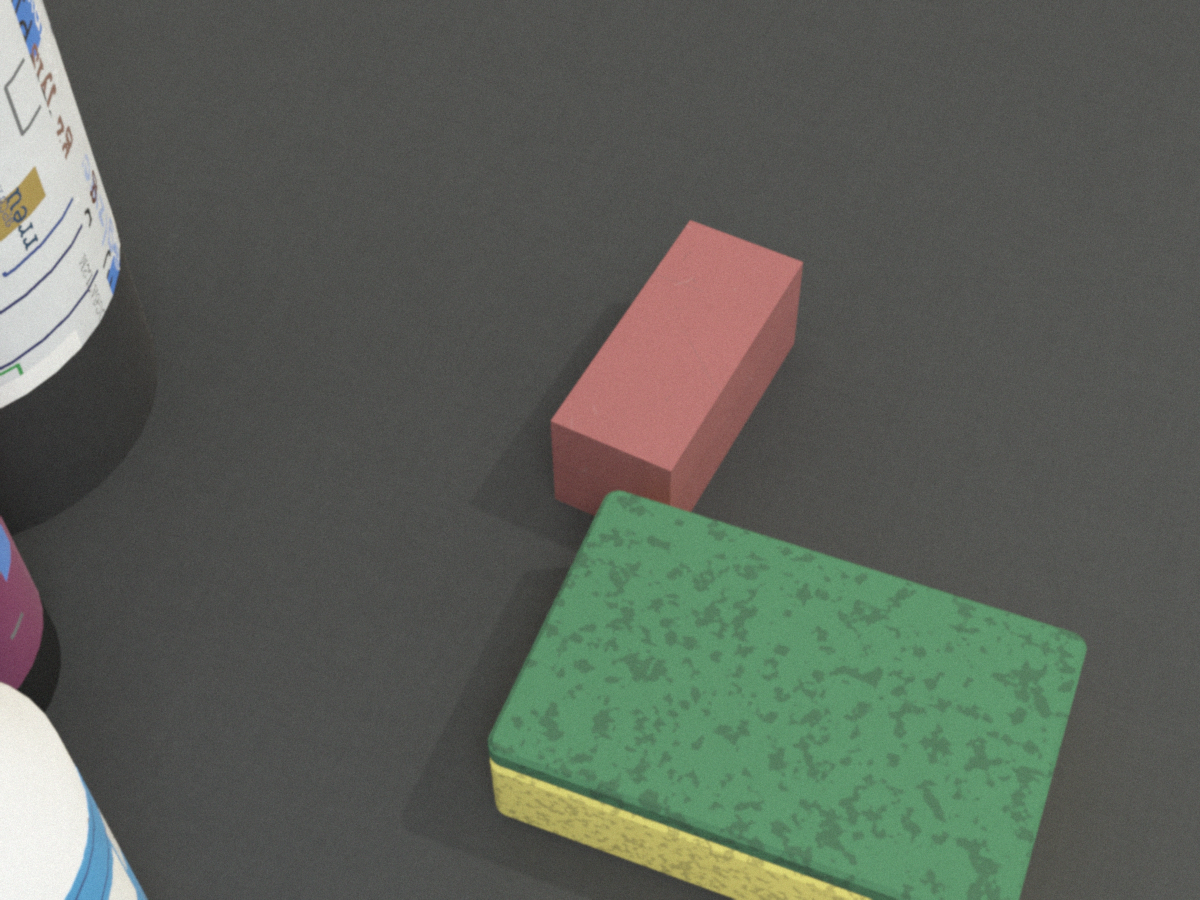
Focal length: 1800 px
Find which of point (933, 339) and point (8, 549) lies farther from the camera.
point (933, 339)
State how much farther from the camera point (1007, 70) is than the block seen at (678, 373). (in cm) Roughly is fine. Leave out the unit.
10
does the sponge seen at (782, 718) sit further than 50 centimeters away from the lens
True or false?
false
distance from camera to point (59, 232), in cm? Roughly is fine. Leave out the unit.
36
Could you estimate how far point (637, 367) is from the camera, in cm? Roughly is fine. Leave out the unit.
39
What is the distance between the camera and point (681, 864), in cm? Roughly is fine. Leave out the unit.
34
Find the depth of point (60, 481). (in cm) Roughly is fine. Leave out the unit.
40
